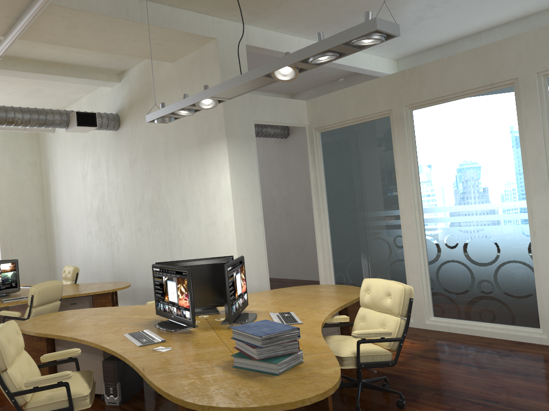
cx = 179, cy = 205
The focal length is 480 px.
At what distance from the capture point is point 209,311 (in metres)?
4.80

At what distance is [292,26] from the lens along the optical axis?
7.10m

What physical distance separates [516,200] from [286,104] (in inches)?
128

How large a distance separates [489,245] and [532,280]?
558 mm

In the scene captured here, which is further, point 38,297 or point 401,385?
point 38,297

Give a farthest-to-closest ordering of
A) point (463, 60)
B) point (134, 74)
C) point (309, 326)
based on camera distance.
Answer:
point (134, 74) > point (463, 60) > point (309, 326)

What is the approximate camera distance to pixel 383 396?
417cm

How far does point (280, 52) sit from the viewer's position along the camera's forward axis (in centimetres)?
733

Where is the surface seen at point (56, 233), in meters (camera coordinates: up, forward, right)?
(-0.68, 11.47, -2.97)

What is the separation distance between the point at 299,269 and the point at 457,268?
5662mm

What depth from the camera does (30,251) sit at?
38.4 ft

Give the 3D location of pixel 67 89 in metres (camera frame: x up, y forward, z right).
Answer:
(2.27, 9.27, -2.18)

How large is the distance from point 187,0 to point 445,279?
4810mm

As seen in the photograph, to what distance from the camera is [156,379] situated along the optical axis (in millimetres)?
2937

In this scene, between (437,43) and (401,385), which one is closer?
(401,385)

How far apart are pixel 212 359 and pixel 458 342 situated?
3809 mm

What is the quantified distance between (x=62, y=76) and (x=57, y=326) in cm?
474

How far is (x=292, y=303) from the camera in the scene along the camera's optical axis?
4.91 m

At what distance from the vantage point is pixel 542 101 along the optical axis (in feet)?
16.7

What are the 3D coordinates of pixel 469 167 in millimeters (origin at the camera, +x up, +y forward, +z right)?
(458, 5757, 3510)

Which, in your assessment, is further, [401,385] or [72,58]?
[72,58]

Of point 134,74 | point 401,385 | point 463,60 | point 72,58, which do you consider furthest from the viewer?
point 134,74

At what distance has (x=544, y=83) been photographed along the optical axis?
5098 millimetres
